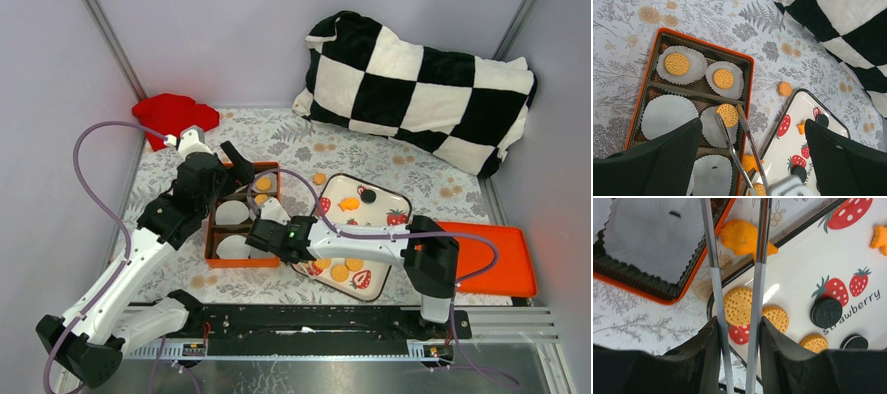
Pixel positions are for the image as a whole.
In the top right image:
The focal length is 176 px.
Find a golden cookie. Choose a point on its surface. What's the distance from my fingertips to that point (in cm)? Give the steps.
Where the fingertips would meet: at (753, 122), depth ≈ 14.9 cm
Golden cookie: at (727, 115), depth ≈ 32.8 cm
Forward = object depth − fingertip depth = 32.8 − 14.9 = 17.9 cm
Right of the fingertips ≈ -5.2 cm
Down from the fingertips ≈ 0.9 cm
Distance = √(forward² + right² + down²) = √(17.9² + (-5.2)² + 0.9²) = 18.7 cm
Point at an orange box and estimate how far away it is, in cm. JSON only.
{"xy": [747, 81], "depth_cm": 39.9}
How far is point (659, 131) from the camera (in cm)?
32.7
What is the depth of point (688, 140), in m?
0.12
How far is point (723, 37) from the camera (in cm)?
43.9
